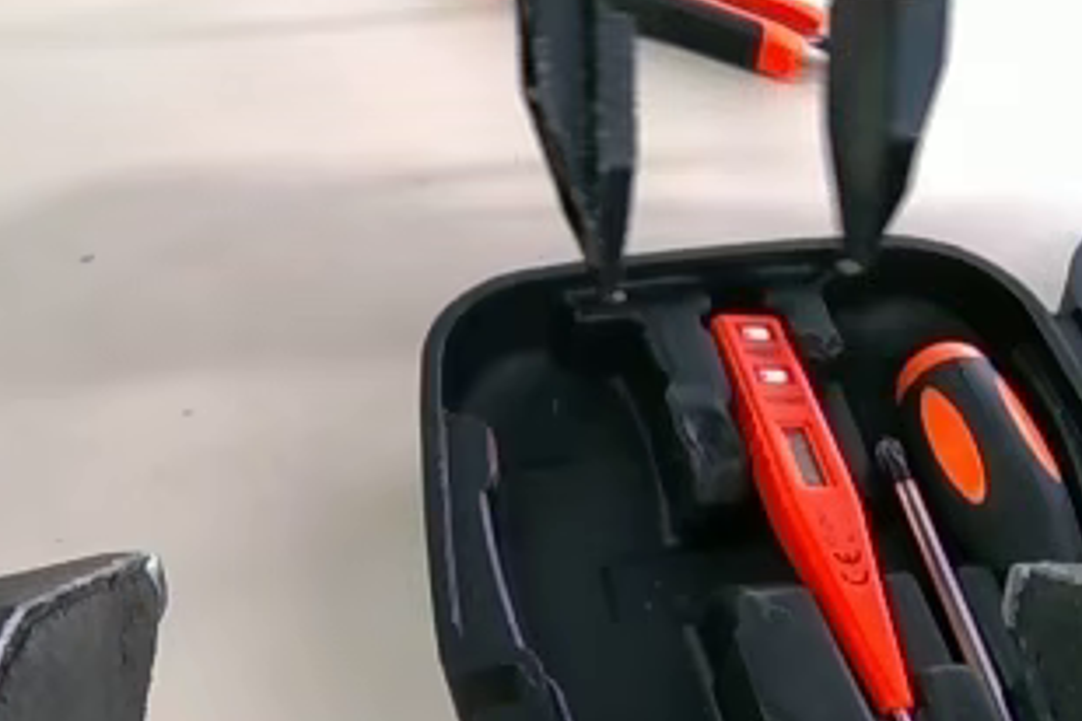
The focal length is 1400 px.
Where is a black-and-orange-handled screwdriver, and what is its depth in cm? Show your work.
Location: (985, 463)
Opposite edges: (922, 489), (1040, 437)
Size in the image = √((1040 - 922)² + (489 - 437)²) = 129 px
True size ≈ 2.5 cm
Depth = focal length × true size / size in the image = 1400 × 2.5 / 129 = 27.1 cm
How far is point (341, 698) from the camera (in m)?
0.259
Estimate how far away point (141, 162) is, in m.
0.363
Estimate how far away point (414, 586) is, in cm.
27.7
